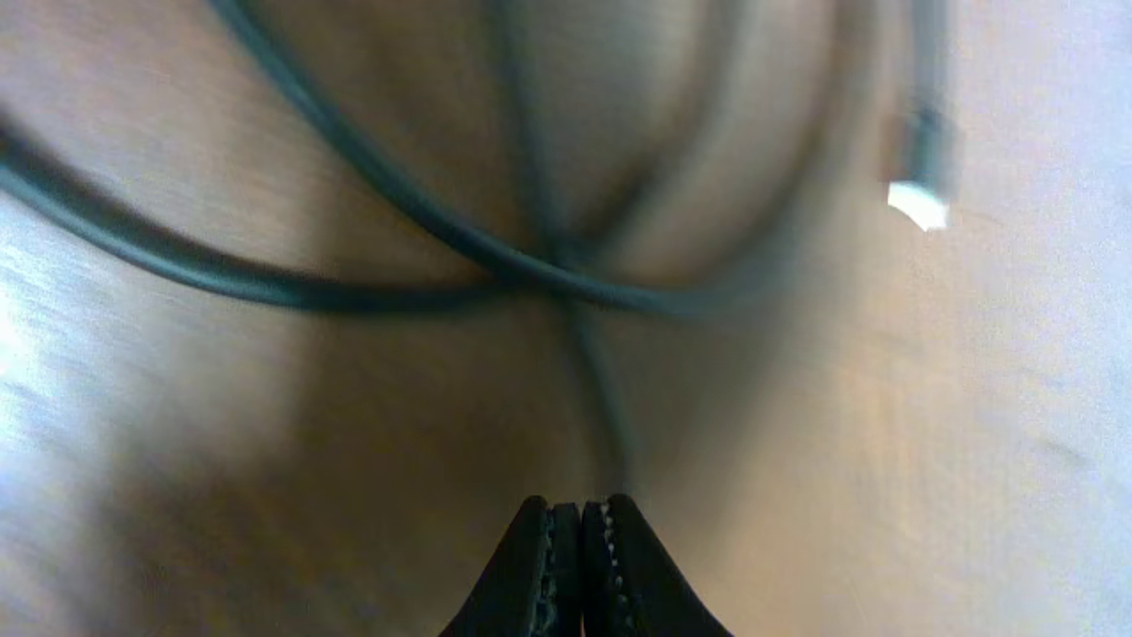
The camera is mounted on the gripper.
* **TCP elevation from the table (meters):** 0.021
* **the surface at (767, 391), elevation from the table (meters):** 0.000
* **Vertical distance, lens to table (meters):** 0.094
